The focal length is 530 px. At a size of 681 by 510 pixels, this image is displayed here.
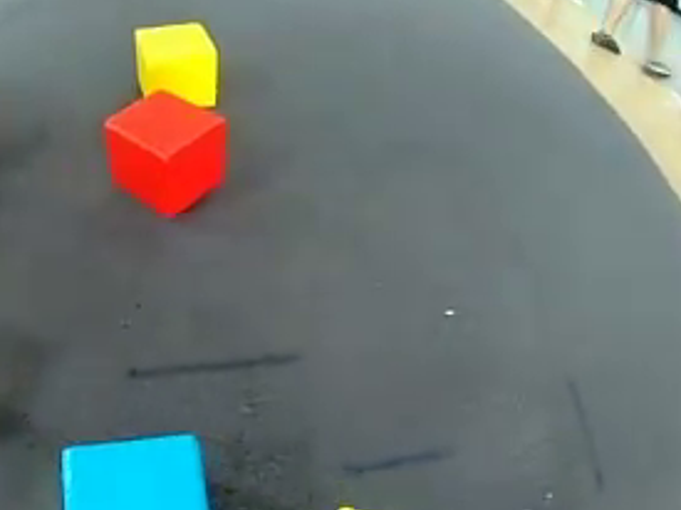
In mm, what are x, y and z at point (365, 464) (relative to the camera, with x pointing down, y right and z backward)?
(57, 9, -140)

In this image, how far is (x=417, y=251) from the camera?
0.20m

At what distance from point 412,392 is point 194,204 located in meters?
0.10

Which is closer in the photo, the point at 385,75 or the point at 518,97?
the point at 385,75

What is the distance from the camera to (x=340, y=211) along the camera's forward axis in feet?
0.65

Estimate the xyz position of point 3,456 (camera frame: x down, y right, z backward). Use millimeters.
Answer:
(54, -89, -112)

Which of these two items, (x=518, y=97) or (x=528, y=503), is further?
(x=518, y=97)

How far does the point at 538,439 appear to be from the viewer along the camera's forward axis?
15.9 cm

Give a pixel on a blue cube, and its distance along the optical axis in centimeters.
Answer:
(134, 508), 9.0 centimeters

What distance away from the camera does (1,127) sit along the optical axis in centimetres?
19.4

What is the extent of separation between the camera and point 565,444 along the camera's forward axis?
0.529 feet

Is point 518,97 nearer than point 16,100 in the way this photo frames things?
No

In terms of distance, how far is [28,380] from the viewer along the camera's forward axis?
128 mm

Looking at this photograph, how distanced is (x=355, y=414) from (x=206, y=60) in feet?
0.50

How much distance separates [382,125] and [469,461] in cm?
15.5

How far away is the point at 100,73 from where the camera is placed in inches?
9.12

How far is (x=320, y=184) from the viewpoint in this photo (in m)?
0.21
